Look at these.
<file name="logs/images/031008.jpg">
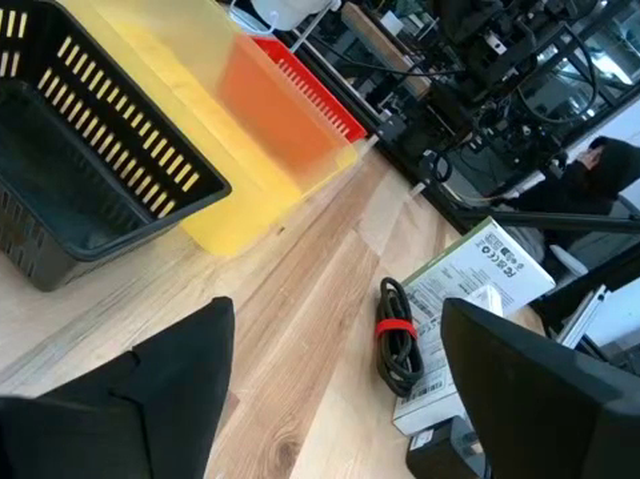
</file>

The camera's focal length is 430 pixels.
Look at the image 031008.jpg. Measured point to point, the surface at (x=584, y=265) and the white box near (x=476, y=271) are 450 millimetres apart.
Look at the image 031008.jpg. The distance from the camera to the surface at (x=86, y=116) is 259 millimetres.
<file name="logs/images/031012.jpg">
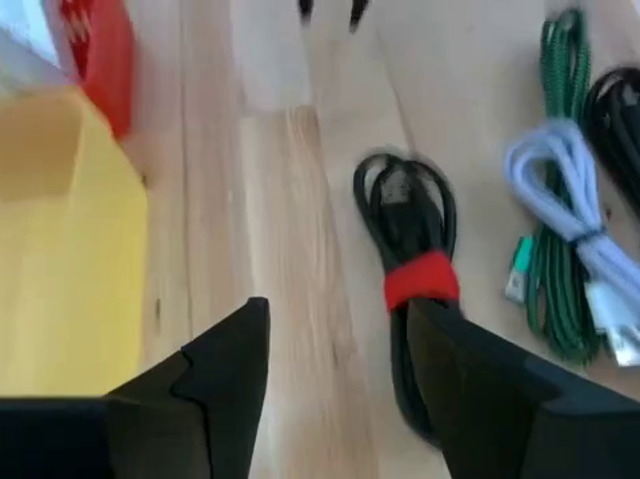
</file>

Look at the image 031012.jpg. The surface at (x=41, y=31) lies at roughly 228 millimetres from the camera.
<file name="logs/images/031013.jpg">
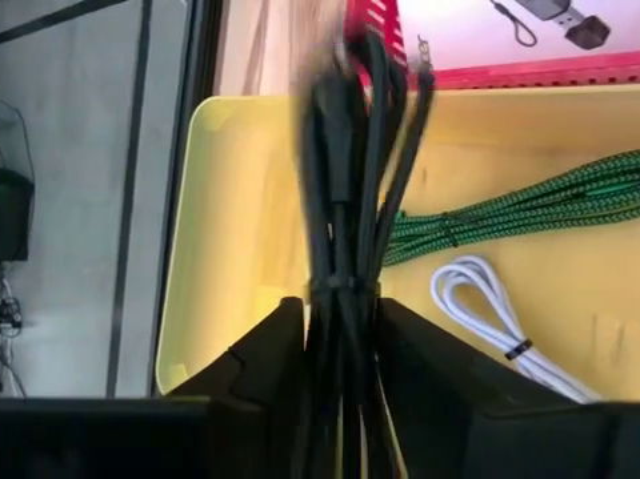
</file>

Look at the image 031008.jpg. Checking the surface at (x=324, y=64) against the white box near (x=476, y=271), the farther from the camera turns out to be the surface at (x=324, y=64).
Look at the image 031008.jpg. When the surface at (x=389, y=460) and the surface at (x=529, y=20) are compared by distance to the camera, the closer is the surface at (x=389, y=460).
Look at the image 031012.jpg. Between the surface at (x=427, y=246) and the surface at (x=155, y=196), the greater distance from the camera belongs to the surface at (x=155, y=196).
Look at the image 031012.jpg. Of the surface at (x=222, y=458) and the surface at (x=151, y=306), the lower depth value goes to the surface at (x=222, y=458).
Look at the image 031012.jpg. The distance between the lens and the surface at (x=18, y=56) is 182 millimetres.
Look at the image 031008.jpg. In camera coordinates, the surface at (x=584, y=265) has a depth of 723 millimetres.
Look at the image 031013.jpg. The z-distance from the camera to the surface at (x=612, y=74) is 174 millimetres.
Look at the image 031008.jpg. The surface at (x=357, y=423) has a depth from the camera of 282 millimetres.
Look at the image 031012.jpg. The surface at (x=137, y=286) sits 214 millimetres from the camera.
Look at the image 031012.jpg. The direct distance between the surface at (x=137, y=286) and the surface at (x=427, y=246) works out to 142 millimetres.
